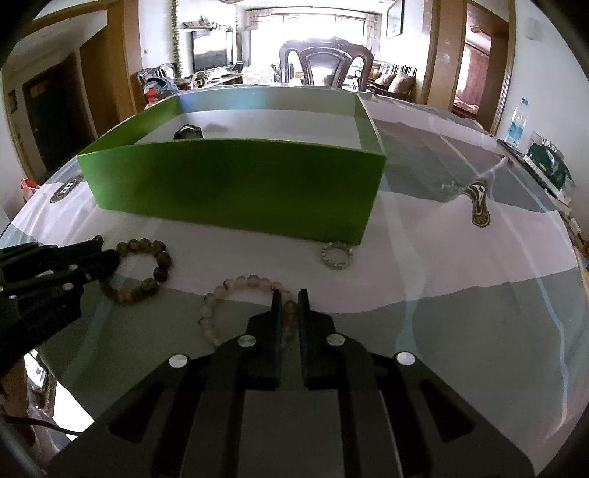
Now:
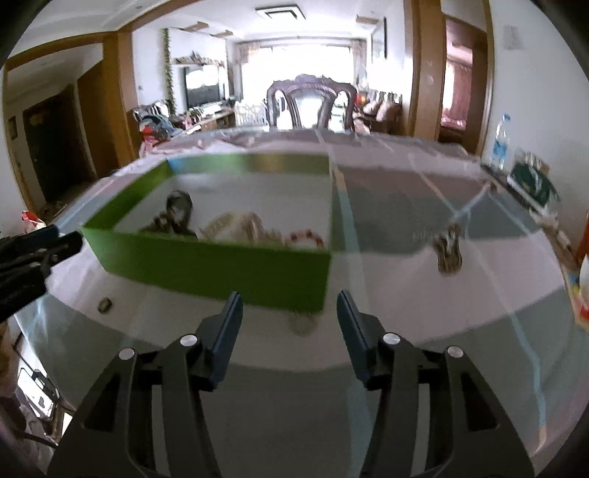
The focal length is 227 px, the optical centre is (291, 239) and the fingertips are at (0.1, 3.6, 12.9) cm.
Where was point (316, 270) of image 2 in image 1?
[367, 182]
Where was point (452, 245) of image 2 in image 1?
[481, 200]
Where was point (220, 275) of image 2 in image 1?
[243, 189]
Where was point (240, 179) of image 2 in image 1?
[258, 117]
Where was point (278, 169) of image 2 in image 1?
[301, 105]
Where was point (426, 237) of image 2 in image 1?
[454, 190]
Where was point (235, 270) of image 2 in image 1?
[263, 181]
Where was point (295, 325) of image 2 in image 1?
[329, 257]
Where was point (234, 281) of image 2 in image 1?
[258, 201]
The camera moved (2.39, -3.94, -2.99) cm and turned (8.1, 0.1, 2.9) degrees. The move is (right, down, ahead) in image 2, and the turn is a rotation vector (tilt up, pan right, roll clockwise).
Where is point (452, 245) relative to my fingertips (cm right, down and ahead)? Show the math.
In image 1: (481, 200)
Lens distortion: too large to triangulate
Depth ~ 22.8 cm
Right of the camera ~ 19.8 cm
Down from the camera ~ 0.8 cm
Offset = (right, down, depth) - fingertips = (19.8, 0.8, 22.8) - (0.1, 3.6, 12.9) = (19.7, -2.8, 9.9) cm
Is that point where the fingertips would close? no
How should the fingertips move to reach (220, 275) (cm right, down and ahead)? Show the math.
In image 1: (243, 189)
Lens distortion: small
Corrected for the turn = (243, 189) rotated by (-8.1, -0.1, -2.9) degrees = (242, 224)
Disparity in y = 224 - 275 = -51 px
Pixels from centre = 224 - 239 = -15 px
Depth = (focal length * move down - pixels from centre * move ahead) / disparity = (227 * (-3.94) - (-15) * (-2.99)) / (-51) = (-894.38 - 44.85) / (-51) = -939.23 / (-51) = 18.4 cm
Right of the camera ~ -6.0 cm
Down from the camera ~ 3.1 cm
Offset = (right, down, depth) - fingertips = (-6.0, 3.1, 18.4) - (0.1, 3.6, 12.9) = (-6.1, -0.5, 5.5) cm
Is that point where the fingertips would close? no
